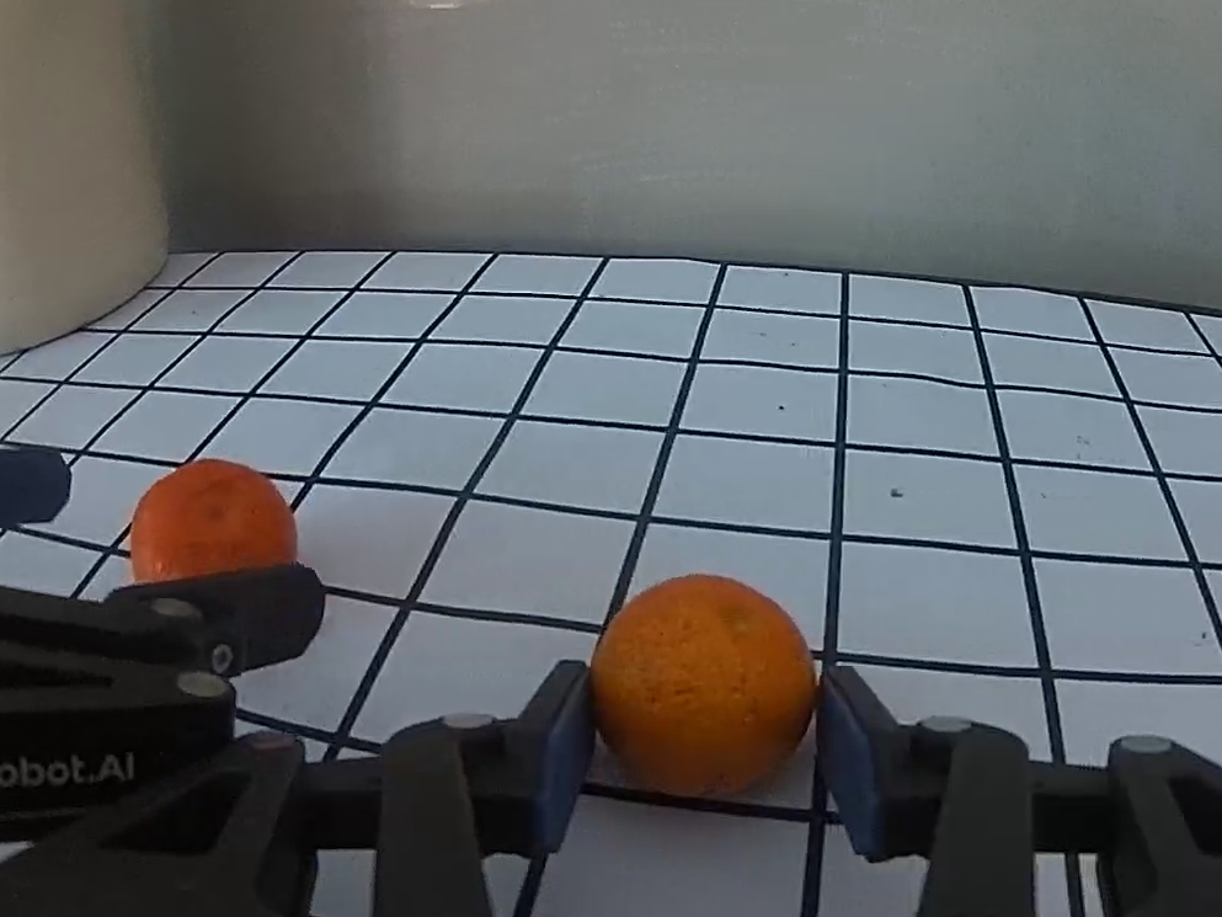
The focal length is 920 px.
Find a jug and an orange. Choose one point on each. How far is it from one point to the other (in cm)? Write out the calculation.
Jug: at (6, 106), depth ≈ 26.5 cm
Orange: at (704, 678), depth ≈ 13.0 cm
Gap across the image ≈ 32.7 cm
Depth gap = 26.5 - 13.0 = 13.5 cm
Total distance = sqrt(gap across the image^2 + depth gap^2) = sqrt(32.7^2 + 13.5^2) = 35.4 cm
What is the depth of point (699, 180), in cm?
38.2
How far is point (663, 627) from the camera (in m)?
0.136
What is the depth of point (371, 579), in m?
0.205
